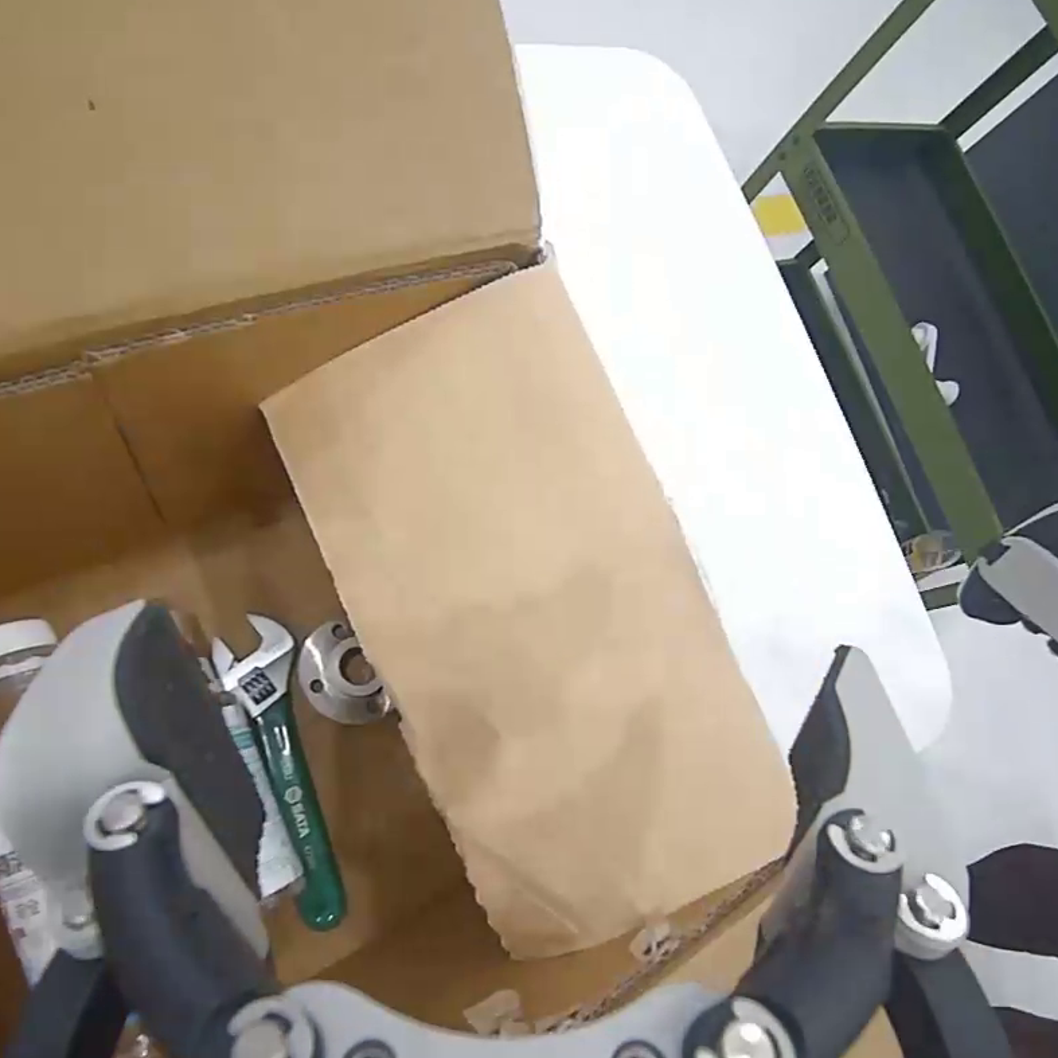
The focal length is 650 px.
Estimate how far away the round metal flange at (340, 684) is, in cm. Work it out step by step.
Physical size ≈ 5.4 cm
Endpoints: (310, 634), (364, 724)
Apparent size = √((364 - 310)² + (724 - 634)²) = 105 px
Distance from the camera = focal length × physical size / apparent size = 650 × 5.4 / 105 = 33.4 cm
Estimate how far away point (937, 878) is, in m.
0.081
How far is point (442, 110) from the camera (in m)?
0.198
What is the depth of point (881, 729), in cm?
9.8
